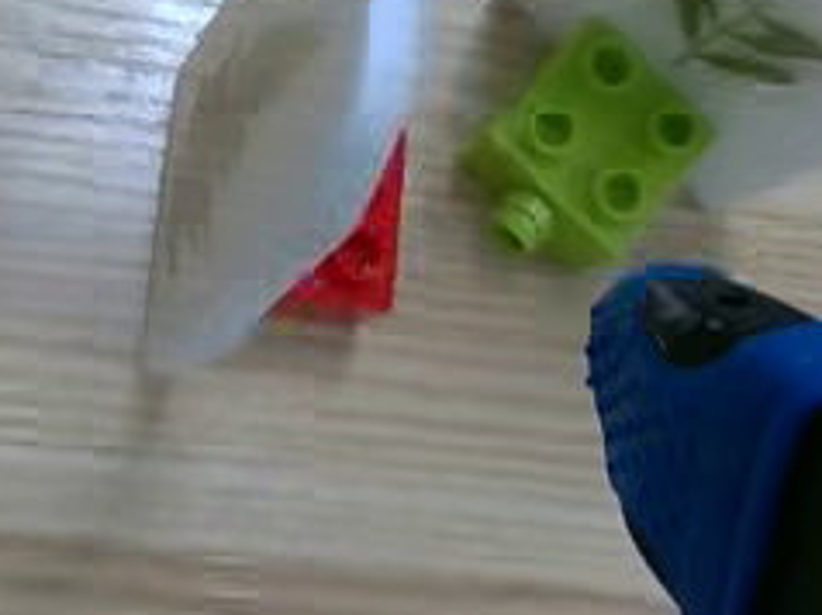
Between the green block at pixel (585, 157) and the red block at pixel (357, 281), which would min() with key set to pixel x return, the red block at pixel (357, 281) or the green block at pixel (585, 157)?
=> the red block
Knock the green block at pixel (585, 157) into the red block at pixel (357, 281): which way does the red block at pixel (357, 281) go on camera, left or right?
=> left
